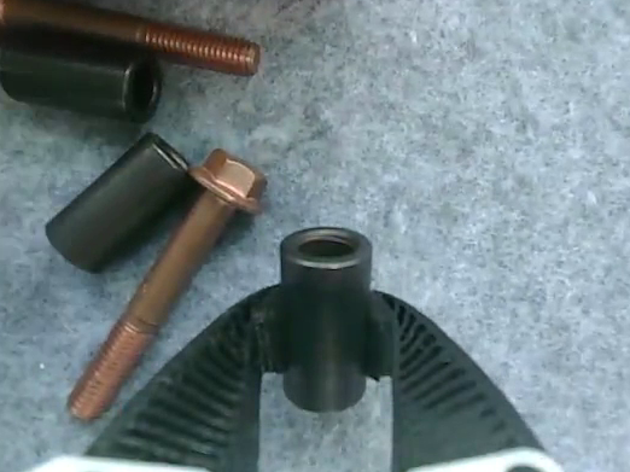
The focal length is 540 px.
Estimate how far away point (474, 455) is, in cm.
7.8
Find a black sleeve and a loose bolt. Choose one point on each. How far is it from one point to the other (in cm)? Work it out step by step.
Black sleeve: pixel (324, 274), depth ≈ 10.2 cm
Loose bolt: pixel (169, 278), depth ≈ 13.4 cm
Offset in the image plane ≈ 4.2 cm
Depth offset = 13.4 − 10.2 = 3.2 cm
Total distance = √(offset in the image plane² + depth offset²) = √(4.2² + 3.2²) = 5.3 cm
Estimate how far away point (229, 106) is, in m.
0.147
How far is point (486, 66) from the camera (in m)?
0.145
